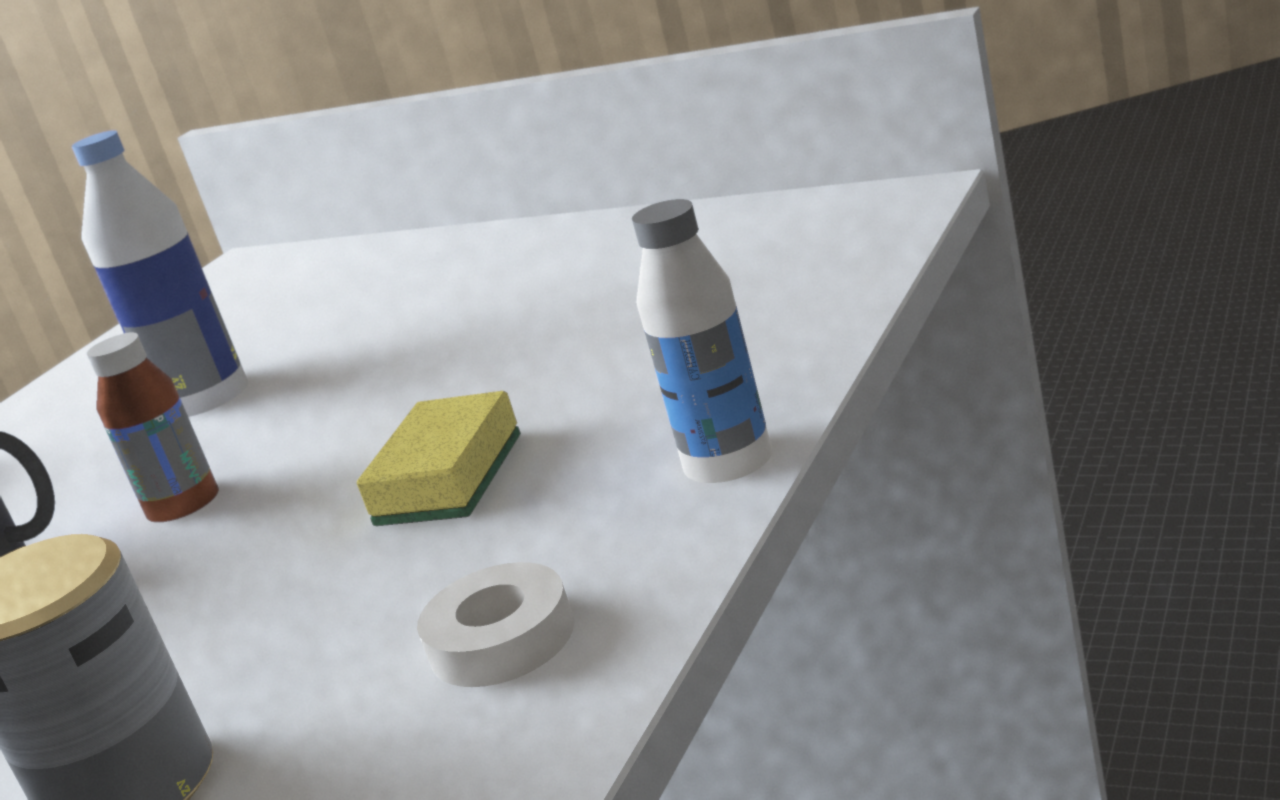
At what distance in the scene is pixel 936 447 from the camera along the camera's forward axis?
1194 mm

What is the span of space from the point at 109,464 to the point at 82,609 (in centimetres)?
43.4

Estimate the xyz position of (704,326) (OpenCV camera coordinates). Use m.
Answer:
(0.031, -0.035, 0.720)

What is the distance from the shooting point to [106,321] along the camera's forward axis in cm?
356.5

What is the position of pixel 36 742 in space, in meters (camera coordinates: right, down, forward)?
(-0.236, 0.134, 0.589)

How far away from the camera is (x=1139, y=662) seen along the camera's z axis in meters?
1.724

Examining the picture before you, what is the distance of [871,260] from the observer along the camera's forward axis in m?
0.967

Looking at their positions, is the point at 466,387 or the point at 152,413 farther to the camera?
the point at 466,387

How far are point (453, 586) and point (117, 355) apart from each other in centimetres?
28.4

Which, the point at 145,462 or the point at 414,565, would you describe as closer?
the point at 414,565

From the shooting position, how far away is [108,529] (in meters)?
0.897

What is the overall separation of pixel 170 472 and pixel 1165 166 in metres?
2.616

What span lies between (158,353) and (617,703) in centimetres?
53.0

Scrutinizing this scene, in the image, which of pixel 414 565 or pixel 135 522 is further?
pixel 135 522

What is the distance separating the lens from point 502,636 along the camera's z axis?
0.644 m

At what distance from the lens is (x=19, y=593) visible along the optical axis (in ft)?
1.934

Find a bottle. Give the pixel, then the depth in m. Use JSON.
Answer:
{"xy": [698, 348], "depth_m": 0.724}

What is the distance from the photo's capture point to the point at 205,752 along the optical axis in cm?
63.8
